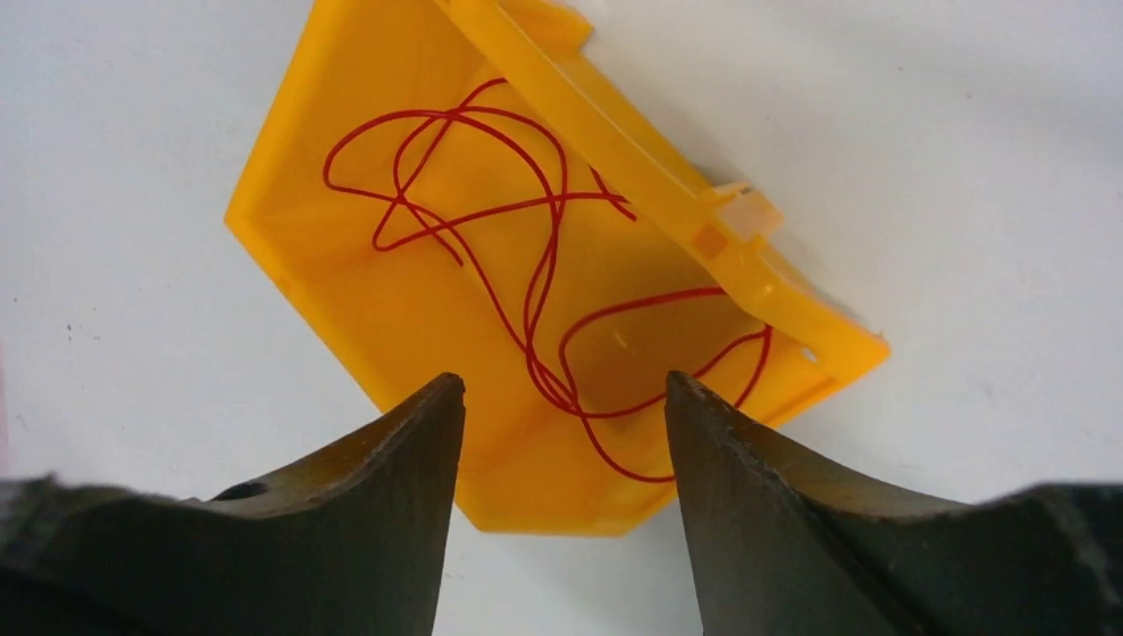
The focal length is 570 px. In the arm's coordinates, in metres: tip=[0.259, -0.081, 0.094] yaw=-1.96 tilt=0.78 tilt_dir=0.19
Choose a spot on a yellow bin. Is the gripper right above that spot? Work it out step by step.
Yellow bin: at (485, 228)
Going straight down, the gripper lands at: (664, 318)
Error right in the image ≈ -0.079 m
Error up in the image ≈ 0.030 m
Image right, in the arm's axes = (cos(yaw), sin(yaw)) = (cos(-1.96), sin(-1.96)) = (-0.379, -0.925)
Image up, in the arm's axes = (-sin(yaw), cos(yaw)) = (0.925, -0.379)
Move = error right × image right + error up × image up = -0.079 × (-0.379, -0.925) + 0.030 × (0.925, -0.379) = (0.058, 0.062) m
Target = tip + move = (0.259, -0.081) + (0.058, 0.062) = (0.317, -0.019) m
Length of the move = √(0.058² + 0.062²) = 0.085 m
Lined up (within 0.02 m)? 0.085 ≥ 0.02, so no
